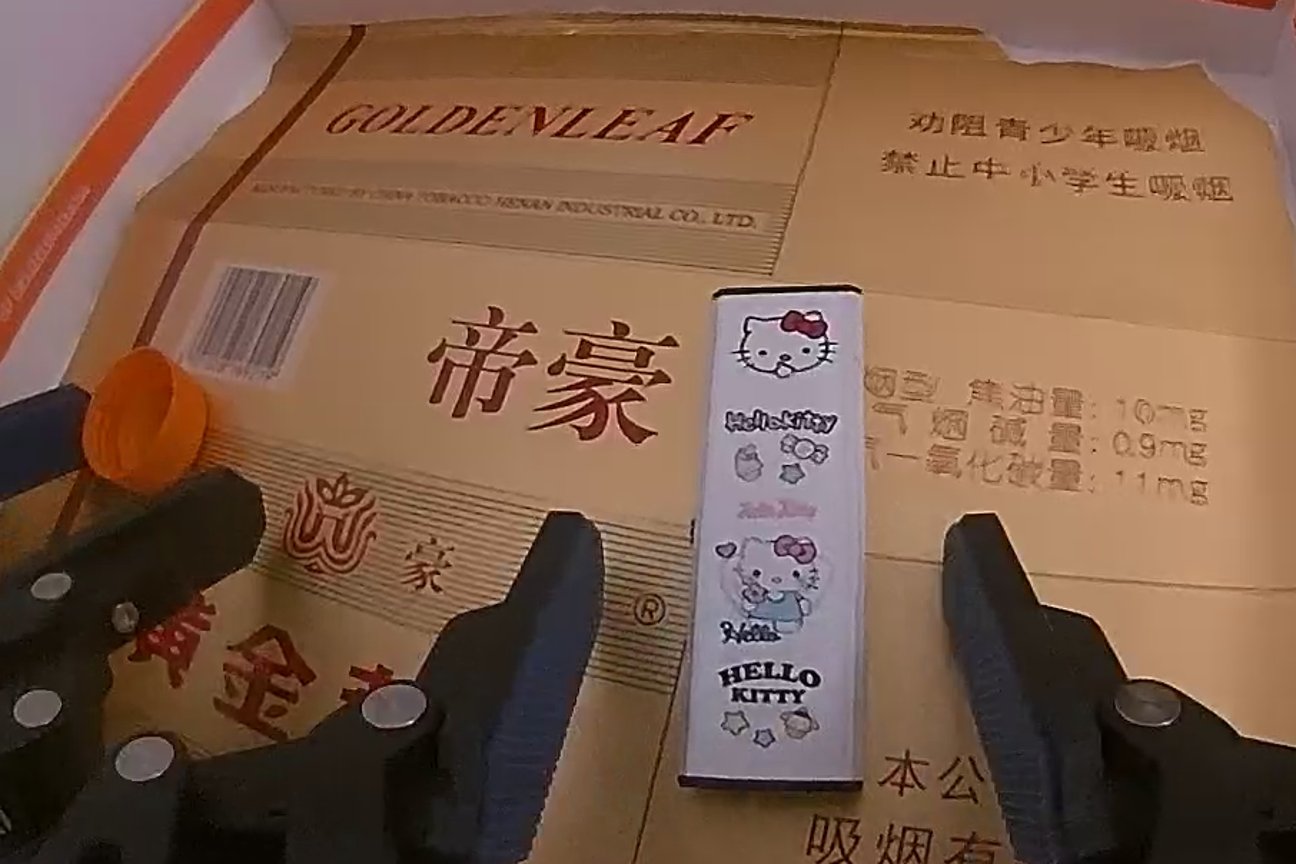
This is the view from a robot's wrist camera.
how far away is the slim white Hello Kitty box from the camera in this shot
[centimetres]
11.2 centimeters
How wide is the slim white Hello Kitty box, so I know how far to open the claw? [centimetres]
2.4 centimeters
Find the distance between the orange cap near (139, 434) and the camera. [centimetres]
14.7 centimeters
